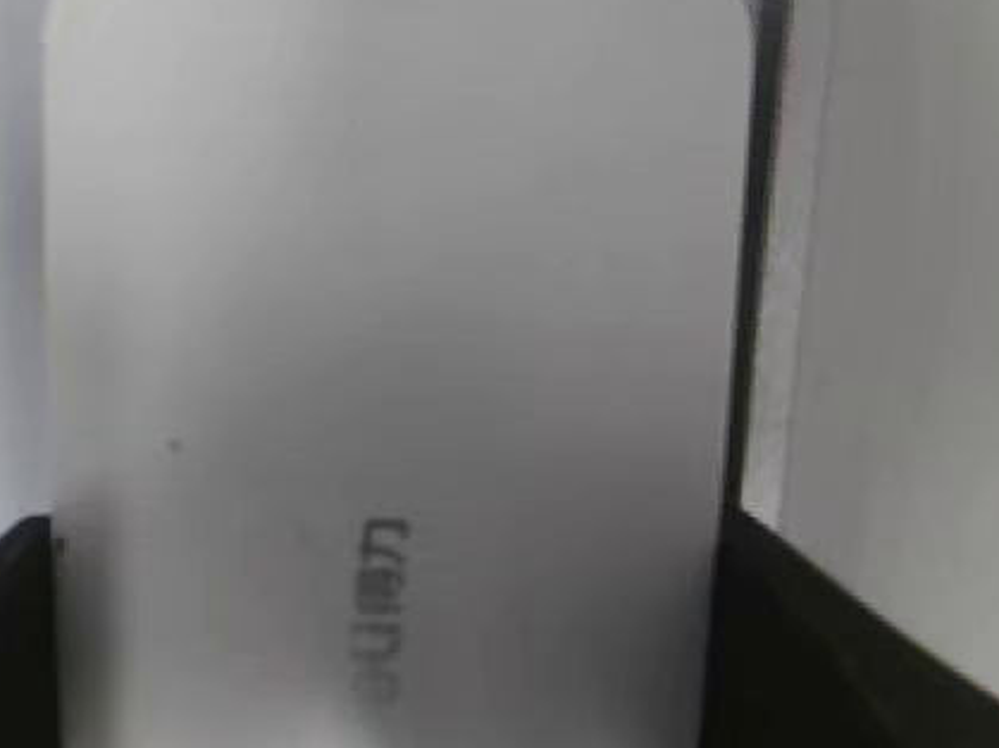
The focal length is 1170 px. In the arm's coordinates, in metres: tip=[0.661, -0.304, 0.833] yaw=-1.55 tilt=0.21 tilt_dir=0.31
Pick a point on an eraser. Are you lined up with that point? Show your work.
Eraser: pixel (387, 532)
Where the gripper would land: (375, 587)
Gap right in the picture ≈ 0.001 m
Gap up in the picture ≈ 0.011 m
Picture right, in the arm's axes = (cos(yaw), sin(yaw)) = (cos(-1.55), sin(-1.55)) = (0.021, -1.000)
Picture up, in the arm's axes = (-sin(yaw), cos(yaw)) = (1.000, 0.021)
Move = gap right * picture right + gap up * picture up = 0.001 * (0.021, -1.000) + 0.011 * (1.000, 0.021) = (0.011, -0.001) m
New position = tip + move = (0.661, -0.304) + (0.011, -0.001) = (0.672, -0.305) m
Distance to move = sqrt(0.011^2 + (-0.001)^2) = 0.011 m
Lined up (within 0.02 m)? 0.011 < 0.02, so yes
